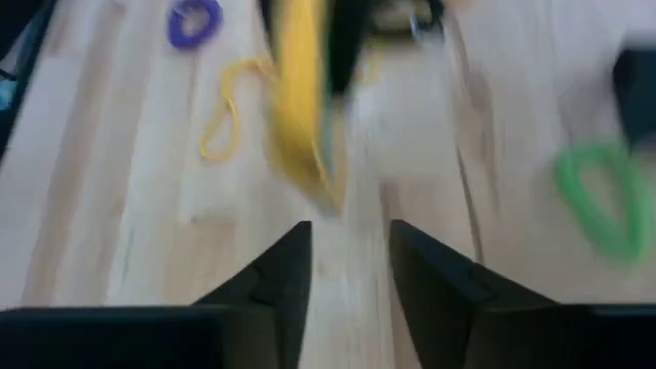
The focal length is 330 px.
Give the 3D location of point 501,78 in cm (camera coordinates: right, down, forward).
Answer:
(9.9, -5.9, 18.7)

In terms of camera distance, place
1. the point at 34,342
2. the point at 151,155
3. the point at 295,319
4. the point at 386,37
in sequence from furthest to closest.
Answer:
the point at 151,155 > the point at 386,37 > the point at 295,319 > the point at 34,342

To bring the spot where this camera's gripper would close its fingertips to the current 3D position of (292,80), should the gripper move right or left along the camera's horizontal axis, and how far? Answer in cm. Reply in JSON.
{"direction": "left", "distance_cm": 1.9}

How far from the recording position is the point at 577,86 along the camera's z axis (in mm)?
174

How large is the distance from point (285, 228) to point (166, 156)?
4.28 inches

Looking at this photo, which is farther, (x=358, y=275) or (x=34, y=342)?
(x=358, y=275)

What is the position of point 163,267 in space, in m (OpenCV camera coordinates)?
(-0.101, 0.052, 0.205)

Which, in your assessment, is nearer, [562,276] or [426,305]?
[426,305]

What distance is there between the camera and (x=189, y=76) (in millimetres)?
257

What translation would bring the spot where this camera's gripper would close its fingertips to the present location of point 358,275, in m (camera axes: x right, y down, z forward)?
(0.006, 0.029, 0.063)

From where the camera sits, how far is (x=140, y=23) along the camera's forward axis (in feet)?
0.977

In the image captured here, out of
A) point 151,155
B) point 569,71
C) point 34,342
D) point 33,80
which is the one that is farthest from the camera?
point 33,80

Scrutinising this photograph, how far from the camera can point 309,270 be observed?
0.291ft

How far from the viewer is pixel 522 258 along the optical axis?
6.07 inches

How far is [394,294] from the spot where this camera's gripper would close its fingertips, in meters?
0.070

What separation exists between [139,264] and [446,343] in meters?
0.202

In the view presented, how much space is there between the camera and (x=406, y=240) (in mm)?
90

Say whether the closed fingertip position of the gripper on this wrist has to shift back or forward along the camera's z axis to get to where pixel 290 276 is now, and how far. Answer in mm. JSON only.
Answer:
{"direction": "back", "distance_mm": 41}

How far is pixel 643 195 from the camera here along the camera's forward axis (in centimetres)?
14.9

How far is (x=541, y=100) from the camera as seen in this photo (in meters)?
0.177

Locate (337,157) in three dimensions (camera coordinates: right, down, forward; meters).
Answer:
(0.007, -0.015, 0.198)

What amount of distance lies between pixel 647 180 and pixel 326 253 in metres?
0.154

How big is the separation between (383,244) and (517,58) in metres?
0.130

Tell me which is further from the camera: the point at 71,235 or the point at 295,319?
the point at 71,235

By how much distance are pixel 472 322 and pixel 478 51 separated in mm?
183

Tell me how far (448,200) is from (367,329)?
77mm

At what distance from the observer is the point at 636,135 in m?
0.154
